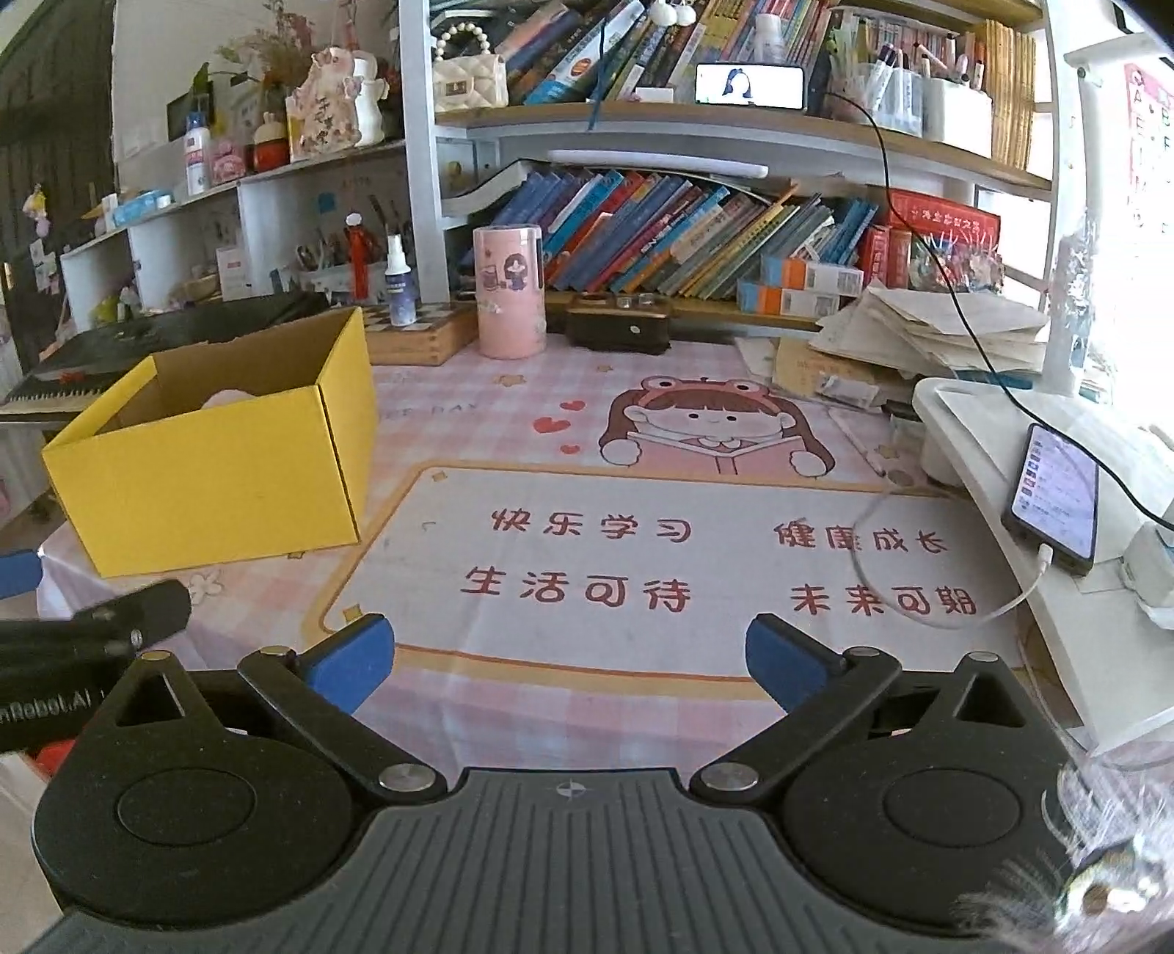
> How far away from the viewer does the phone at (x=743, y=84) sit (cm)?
54.0 centimetres
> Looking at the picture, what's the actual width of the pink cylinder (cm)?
7.9 centimetres
